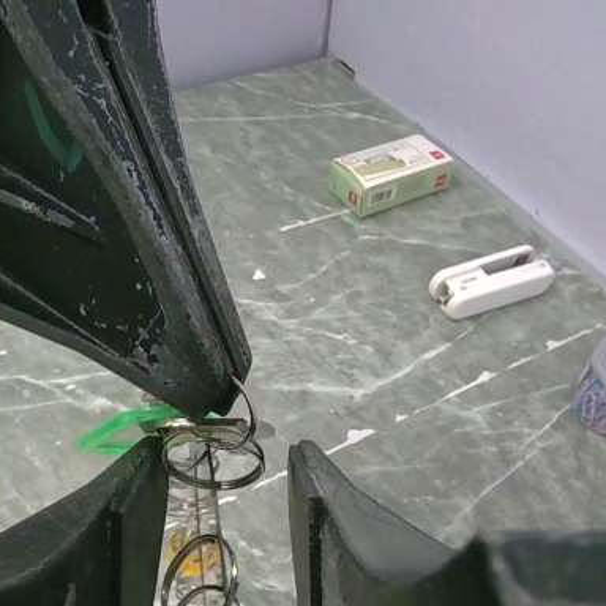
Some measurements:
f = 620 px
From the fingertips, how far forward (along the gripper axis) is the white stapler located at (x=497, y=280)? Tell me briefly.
That'd be 304 mm.
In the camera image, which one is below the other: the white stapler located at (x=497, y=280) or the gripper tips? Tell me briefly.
In the camera image, the gripper tips are below the white stapler located at (x=497, y=280).
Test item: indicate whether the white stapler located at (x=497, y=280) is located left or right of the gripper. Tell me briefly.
Right, I think.
